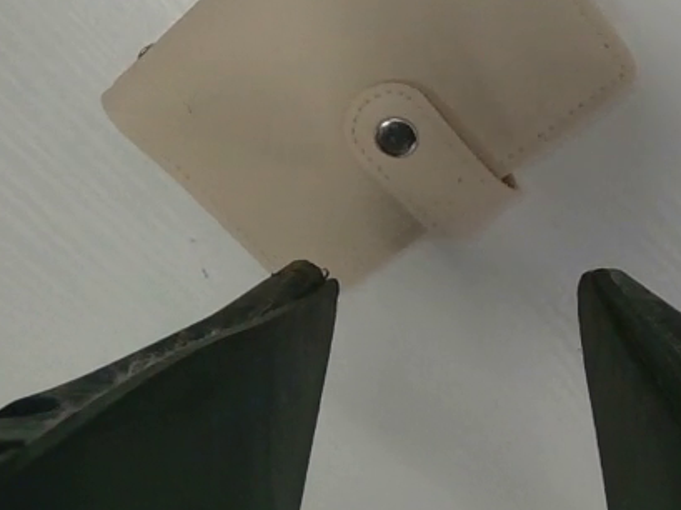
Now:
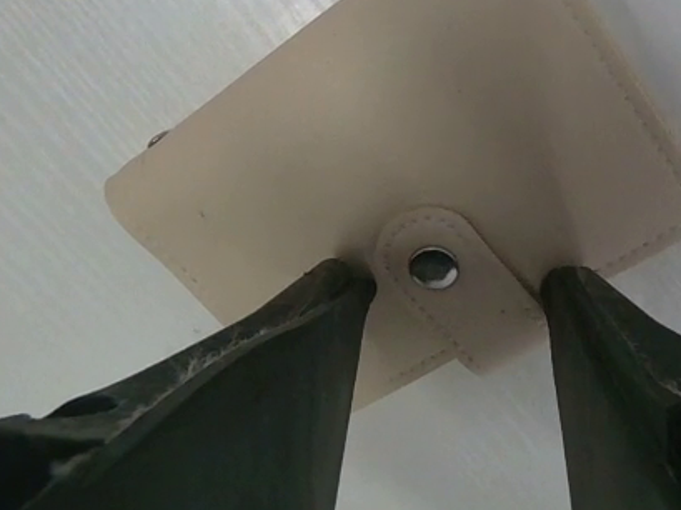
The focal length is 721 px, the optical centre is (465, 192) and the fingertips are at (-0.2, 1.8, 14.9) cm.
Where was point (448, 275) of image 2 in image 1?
[409, 144]
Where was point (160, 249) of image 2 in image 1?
[158, 148]
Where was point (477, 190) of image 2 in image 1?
[428, 64]
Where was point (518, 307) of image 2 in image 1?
[475, 177]
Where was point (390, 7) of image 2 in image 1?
out of view
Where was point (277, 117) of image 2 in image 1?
[252, 12]
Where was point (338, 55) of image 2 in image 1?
out of view
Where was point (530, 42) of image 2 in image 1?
out of view
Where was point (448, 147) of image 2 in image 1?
[402, 26]
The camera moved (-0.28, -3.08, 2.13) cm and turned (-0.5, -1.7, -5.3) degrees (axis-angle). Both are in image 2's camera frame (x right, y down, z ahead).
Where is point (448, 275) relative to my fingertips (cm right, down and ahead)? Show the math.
Match in image 1: (409, 144)
Lens distortion: small
With the camera's turn undone = (409, 144) rotated by (0.5, 1.7, 5.3) degrees = (435, 134)
Parallax in y = 134 - 275 = -141 px
Pixels from centre = 134 - 192 = -58 px
Depth = (focal length * move down - pixels from centre * move ahead) / parallax = (721 * (-3.08) - (-58) * 2.13) / (-141) = (-2220.68 - (-123.54)) / (-141) = -2097.14 / (-141) = 14.9 cm
Right of the camera = (x - centre x) * depth / focal length = (448 - 465) * 14.9 / 721 = -0.4 cm
Down from the camera = (y - centre y) * depth / focal length = (275 - 192) * 14.9 / 721 = 1.7 cm
Offset = (right, down, depth) - fingertips = (-0.4, 1.7, 14.9) - (-0.2, 1.8, 14.9) = (-0.2, -0.1, 0.0) cm
If I closed now, would that point be between the fingertips? yes
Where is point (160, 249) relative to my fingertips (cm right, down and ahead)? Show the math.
Match in image 1: (158, 148)
Lens distortion: small
With the camera's turn undone = (158, 148) rotated by (0.5, 1.7, 5.3) degrees = (188, 115)
Parallax in y = 115 - 249 = -134 px
Pixels from centre = 115 - 192 = -77 px
Depth = (focal length * move down - pixels from centre * move ahead) / parallax = (721 * (-3.08) - (-77) * 2.13) / (-134) = (-2220.68 - (-164.01)) / (-134) = -2056.67 / (-134) = 15.3 cm
Right of the camera = (x - centre x) * depth / focal length = (160 - 465) * 15.3 / 721 = -6.5 cm
Down from the camera = (y - centre y) * depth / focal length = (249 - 192) * 15.3 / 721 = 1.2 cm
Offset = (right, down, depth) - fingertips = (-6.5, 1.2, 15.3) - (-0.2, 1.8, 14.9) = (-6.3, -0.6, 0.4) cm
If I closed now, would that point be between the fingertips? no
